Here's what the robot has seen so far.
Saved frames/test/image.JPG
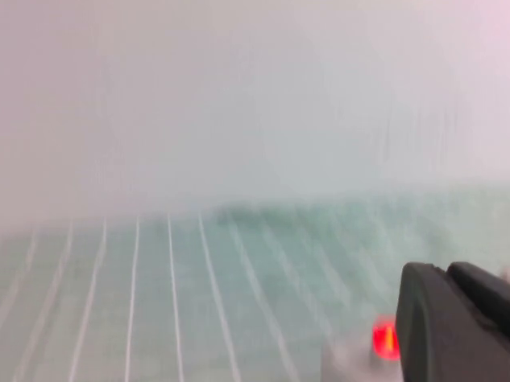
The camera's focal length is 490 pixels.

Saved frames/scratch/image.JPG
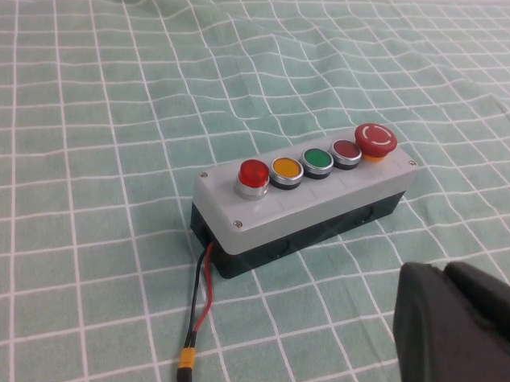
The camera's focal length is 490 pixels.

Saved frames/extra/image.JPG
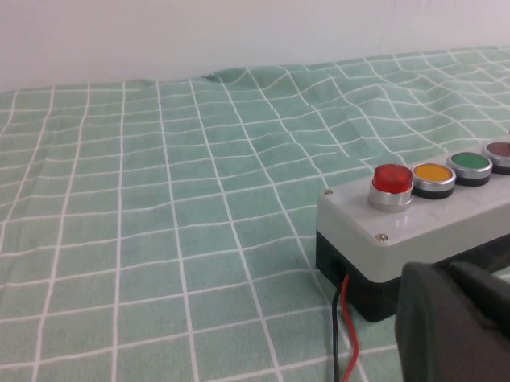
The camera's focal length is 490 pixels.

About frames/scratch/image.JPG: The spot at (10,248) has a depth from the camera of 40 centimetres.
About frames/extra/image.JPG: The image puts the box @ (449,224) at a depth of 30 centimetres.
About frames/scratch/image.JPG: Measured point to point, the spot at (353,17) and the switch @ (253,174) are 51 centimetres apart.
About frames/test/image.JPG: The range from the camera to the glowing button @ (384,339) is 33 centimetres.
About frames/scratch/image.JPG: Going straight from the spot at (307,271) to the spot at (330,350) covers 7 centimetres.
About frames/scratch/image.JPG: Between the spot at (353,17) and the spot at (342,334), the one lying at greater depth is the spot at (353,17).
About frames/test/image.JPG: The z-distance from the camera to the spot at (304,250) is 68 centimetres.
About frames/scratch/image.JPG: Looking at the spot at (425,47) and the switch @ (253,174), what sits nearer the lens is the switch @ (253,174).
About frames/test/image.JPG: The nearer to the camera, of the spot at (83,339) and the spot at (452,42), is the spot at (83,339).
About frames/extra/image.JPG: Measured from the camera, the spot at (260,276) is 36 centimetres away.
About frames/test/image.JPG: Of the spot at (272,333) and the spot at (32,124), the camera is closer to the spot at (272,333).
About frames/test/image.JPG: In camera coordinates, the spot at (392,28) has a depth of 72 centimetres.
